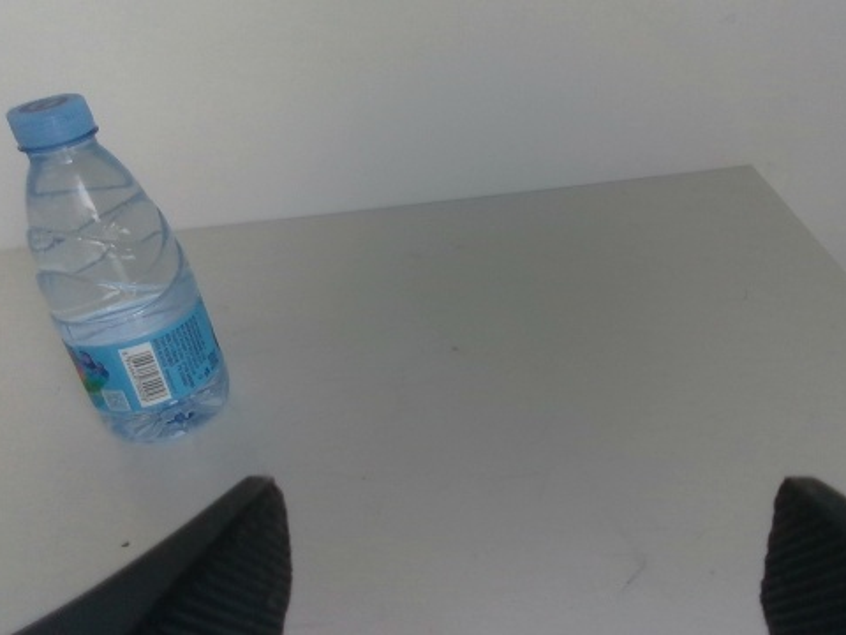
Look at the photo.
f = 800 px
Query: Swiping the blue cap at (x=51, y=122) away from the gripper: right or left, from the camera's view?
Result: Left
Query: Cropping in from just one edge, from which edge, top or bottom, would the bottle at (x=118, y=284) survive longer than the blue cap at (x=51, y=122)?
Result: Top
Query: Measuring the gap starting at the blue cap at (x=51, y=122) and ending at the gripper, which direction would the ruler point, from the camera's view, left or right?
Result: Right
